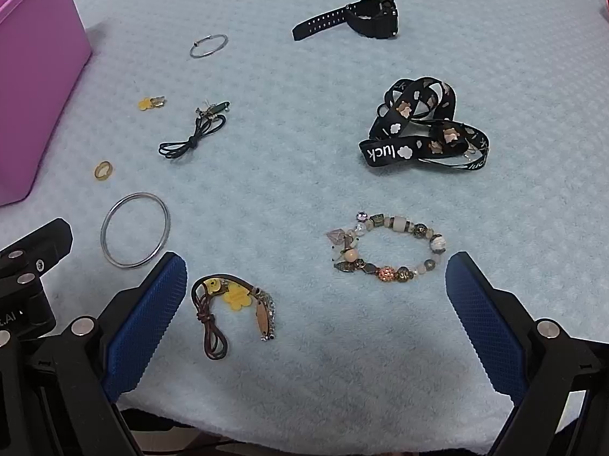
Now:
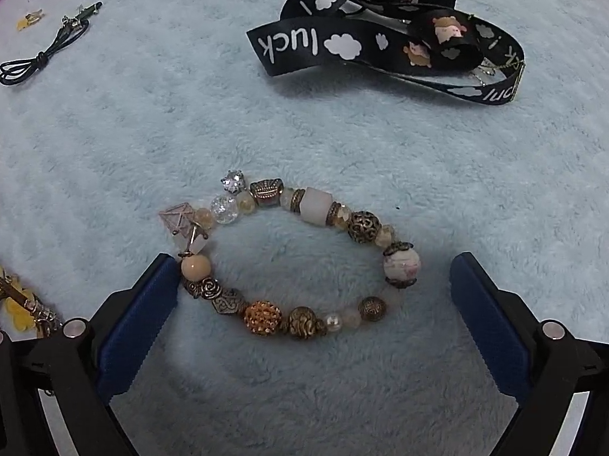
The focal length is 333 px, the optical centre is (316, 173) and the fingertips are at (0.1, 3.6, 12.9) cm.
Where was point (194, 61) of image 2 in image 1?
[321, 154]
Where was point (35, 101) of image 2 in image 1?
[202, 173]
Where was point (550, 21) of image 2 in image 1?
[512, 107]
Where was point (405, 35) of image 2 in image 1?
[429, 137]
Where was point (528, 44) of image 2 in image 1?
[495, 129]
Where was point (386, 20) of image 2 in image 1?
[419, 127]
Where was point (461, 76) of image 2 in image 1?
[457, 156]
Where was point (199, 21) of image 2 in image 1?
[315, 127]
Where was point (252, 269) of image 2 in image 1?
[376, 253]
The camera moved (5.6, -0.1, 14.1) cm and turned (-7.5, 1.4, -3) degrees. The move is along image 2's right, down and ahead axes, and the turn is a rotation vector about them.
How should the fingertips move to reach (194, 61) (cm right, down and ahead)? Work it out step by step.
In image 1: (321, 154)
Lens distortion: too large to triangulate
Estimated depth ≈ 14.0 cm
Right of the camera ≈ -5.6 cm
Down from the camera ≈ -5.1 cm
Offset = (right, down, depth) - fingertips = (-5.6, -5.1, 14.0) - (0.1, 3.6, 12.9) = (-5.7, -8.7, 1.1) cm
Between the fingers? no
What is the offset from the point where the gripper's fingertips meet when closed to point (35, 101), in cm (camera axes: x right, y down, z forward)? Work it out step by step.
In image 1: (202, 173)
Lens distortion: too large to triangulate
Estimated depth ≈ 13.7 cm
Right of the camera ≈ -16.1 cm
Down from the camera ≈ -4.1 cm
Offset = (right, down, depth) - fingertips = (-16.1, -4.1, 13.7) - (0.1, 3.6, 12.9) = (-16.2, -7.7, 0.8) cm
Between the fingers? no
